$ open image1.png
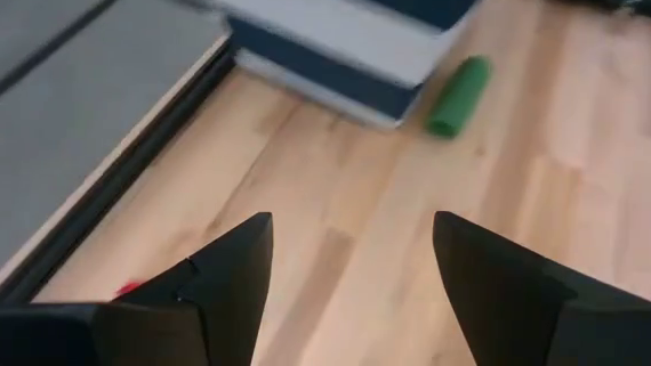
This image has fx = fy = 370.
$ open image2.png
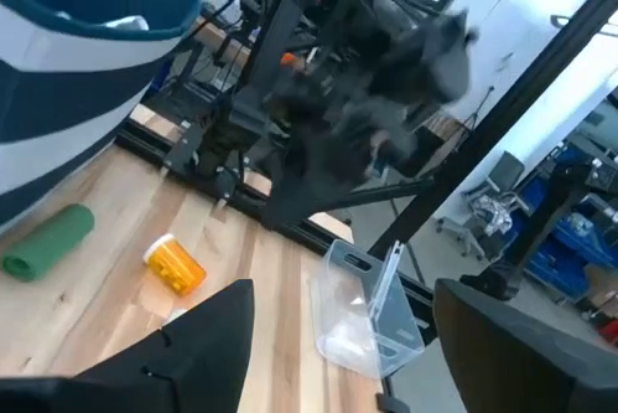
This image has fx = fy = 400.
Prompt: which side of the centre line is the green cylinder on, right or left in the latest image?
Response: Left

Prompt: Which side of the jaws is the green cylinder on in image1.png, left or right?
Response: Right

